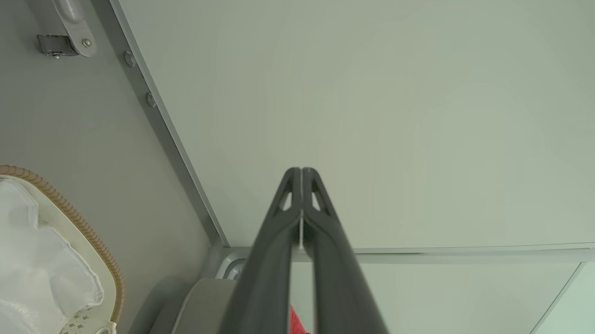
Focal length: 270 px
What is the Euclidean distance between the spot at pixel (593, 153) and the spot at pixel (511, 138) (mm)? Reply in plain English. The spot at pixel (593, 153) and the spot at pixel (511, 138) sit about 178 mm from each other.
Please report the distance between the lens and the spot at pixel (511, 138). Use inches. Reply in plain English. From the lens, the spot at pixel (511, 138) is about 22.0 in away.
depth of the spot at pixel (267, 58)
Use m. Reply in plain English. The spot at pixel (267, 58) sits 0.546 m from the camera.
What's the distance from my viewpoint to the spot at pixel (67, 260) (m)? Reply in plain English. In this image, the depth of the spot at pixel (67, 260) is roughly 0.379 m.
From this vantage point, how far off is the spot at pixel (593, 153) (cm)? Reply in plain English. The spot at pixel (593, 153) sits 54.4 cm from the camera.
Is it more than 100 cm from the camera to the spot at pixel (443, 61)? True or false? false
